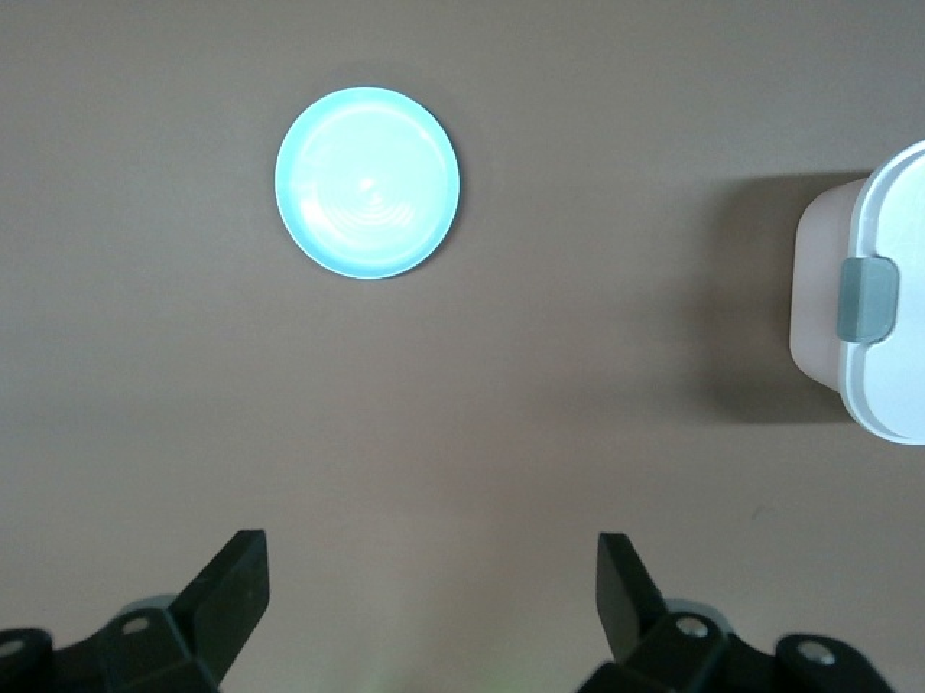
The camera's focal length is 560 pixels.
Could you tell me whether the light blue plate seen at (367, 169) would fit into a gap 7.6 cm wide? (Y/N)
N
